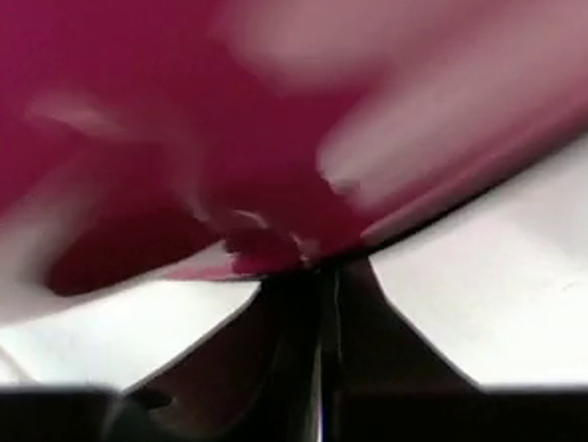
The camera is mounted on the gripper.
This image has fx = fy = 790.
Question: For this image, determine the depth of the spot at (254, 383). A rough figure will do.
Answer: Around 0.08 m.

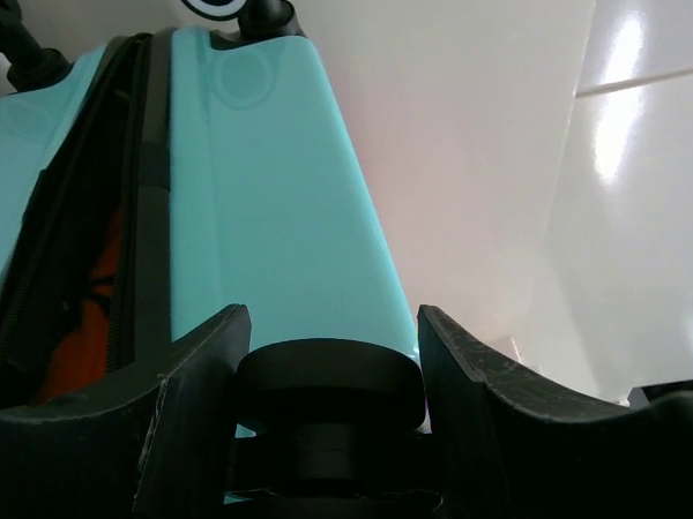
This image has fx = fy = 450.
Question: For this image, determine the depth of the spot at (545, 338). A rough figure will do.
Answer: Around 1.11 m.

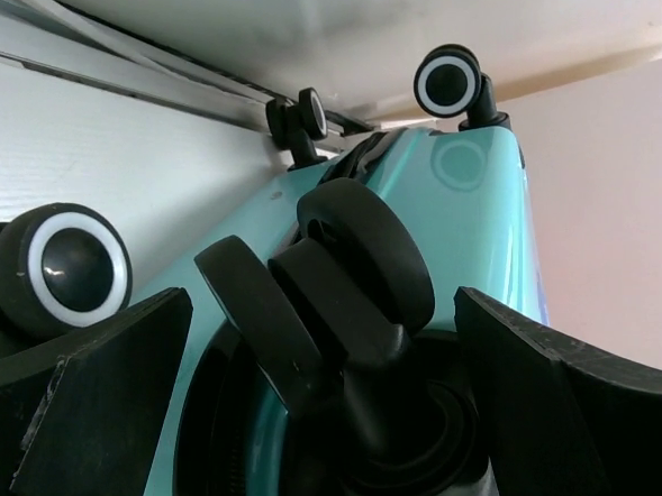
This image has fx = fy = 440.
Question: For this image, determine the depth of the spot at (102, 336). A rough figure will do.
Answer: Around 0.10 m.

